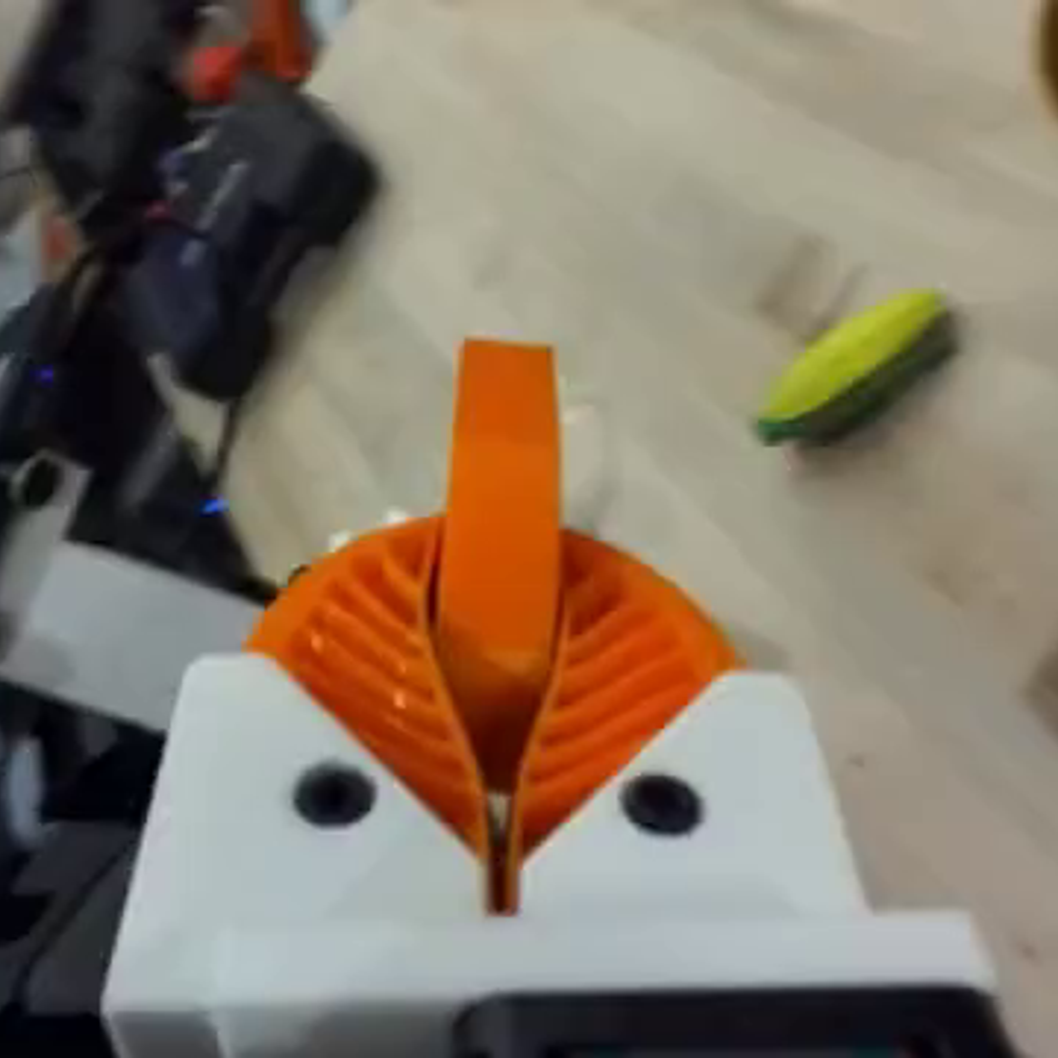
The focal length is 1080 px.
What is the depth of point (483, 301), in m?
0.692
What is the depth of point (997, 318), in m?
0.453
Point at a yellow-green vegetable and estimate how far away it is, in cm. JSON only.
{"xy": [856, 360], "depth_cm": 45.9}
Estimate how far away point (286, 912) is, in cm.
11.9
